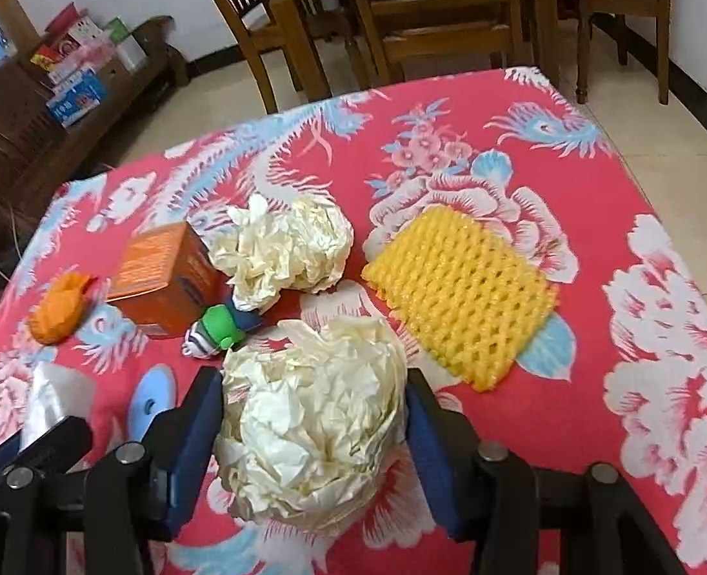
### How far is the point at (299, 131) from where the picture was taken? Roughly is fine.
About 323 millimeters

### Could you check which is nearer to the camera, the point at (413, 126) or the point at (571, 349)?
The point at (571, 349)

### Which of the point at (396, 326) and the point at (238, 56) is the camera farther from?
The point at (238, 56)

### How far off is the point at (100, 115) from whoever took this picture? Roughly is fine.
About 1551 millimeters

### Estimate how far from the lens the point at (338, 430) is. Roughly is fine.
About 94 millimeters

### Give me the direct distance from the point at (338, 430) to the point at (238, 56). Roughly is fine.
About 2667 millimeters

